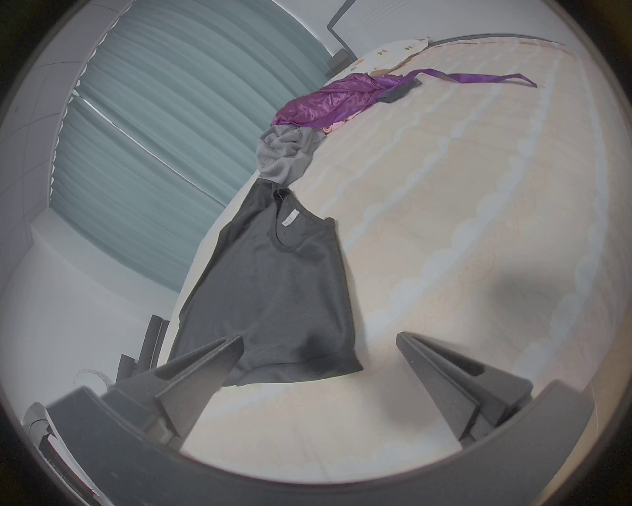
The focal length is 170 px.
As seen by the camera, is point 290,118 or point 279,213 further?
point 290,118

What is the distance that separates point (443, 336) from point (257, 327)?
17.3 centimetres

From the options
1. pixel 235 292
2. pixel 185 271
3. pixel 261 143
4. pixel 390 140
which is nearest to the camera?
pixel 390 140

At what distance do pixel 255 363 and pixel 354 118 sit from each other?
51.3 cm

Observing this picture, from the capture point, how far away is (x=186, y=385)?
1.75 inches

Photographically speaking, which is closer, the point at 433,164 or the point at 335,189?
the point at 433,164

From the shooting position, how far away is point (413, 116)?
0.189 meters

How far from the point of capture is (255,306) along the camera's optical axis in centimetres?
20.5

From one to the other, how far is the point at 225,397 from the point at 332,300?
0.191 m

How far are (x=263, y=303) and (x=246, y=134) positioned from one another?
62.80 inches

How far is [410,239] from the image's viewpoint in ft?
0.382

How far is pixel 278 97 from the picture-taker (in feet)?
3.643

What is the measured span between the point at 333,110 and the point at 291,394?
1.814 ft

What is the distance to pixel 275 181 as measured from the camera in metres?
0.361

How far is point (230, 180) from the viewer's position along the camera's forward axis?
143.7 cm

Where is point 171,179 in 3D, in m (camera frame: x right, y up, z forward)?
(-1.374, 0.702, 1.247)

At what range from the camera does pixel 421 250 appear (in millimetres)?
106

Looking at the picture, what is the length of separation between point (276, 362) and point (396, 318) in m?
0.111

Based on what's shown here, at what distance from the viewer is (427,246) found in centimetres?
10.5

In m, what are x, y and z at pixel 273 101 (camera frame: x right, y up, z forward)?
(-0.355, 1.271, 1.120)

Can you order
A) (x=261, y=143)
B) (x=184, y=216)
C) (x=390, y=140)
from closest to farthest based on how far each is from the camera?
1. (x=390, y=140)
2. (x=261, y=143)
3. (x=184, y=216)

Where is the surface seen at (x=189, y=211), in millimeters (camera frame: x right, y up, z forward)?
(-1305, 424, 1493)

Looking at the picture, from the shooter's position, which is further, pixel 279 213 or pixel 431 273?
pixel 279 213
